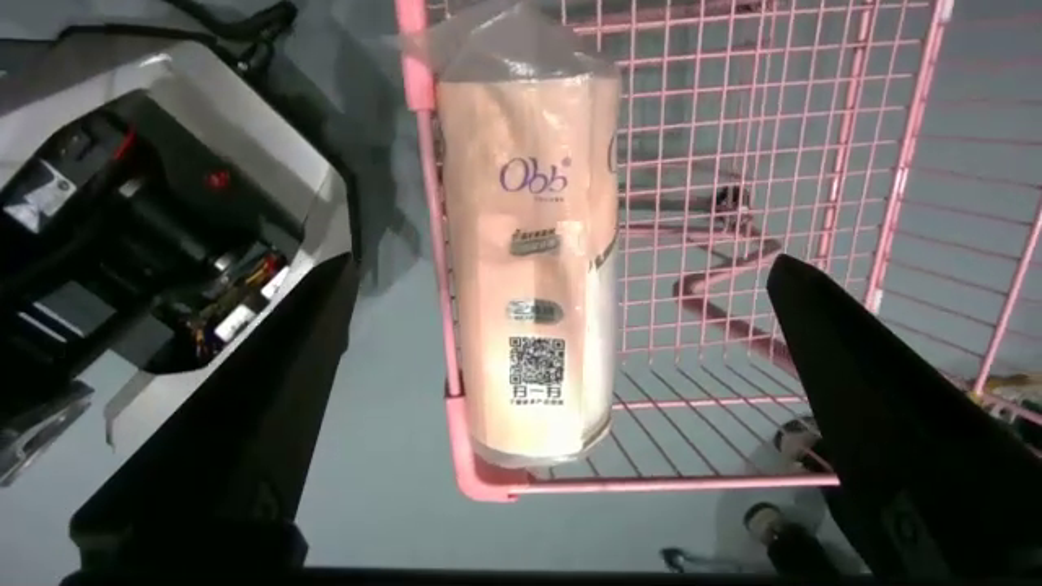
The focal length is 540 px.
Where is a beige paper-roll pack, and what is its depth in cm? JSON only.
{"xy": [526, 129], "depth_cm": 21.1}
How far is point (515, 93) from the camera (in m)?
0.21
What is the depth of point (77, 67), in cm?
60.4
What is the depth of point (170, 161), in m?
0.67
